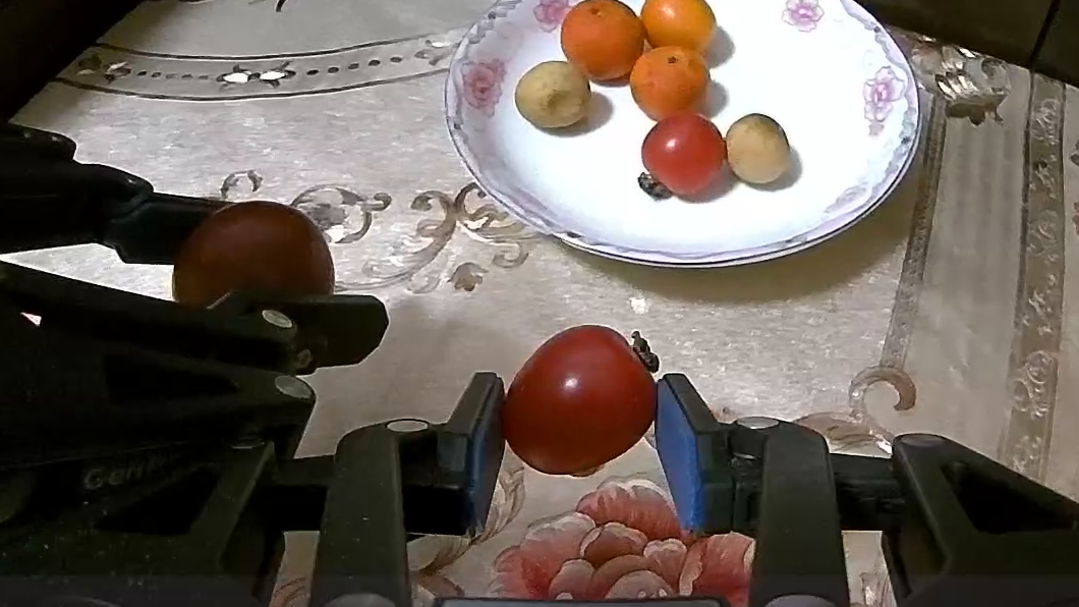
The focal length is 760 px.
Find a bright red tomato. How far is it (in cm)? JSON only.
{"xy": [579, 399], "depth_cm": 13.3}
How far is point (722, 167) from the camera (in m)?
0.263
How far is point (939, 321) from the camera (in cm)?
23.9
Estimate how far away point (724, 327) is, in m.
0.245
